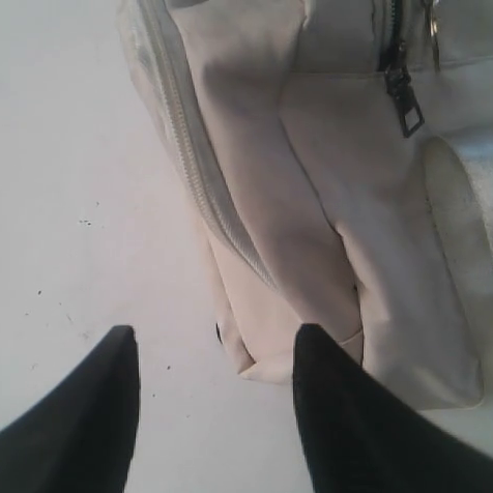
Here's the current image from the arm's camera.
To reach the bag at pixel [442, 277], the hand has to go right.
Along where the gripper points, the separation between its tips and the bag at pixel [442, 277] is 9 cm.
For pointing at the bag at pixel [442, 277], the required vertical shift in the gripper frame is down.
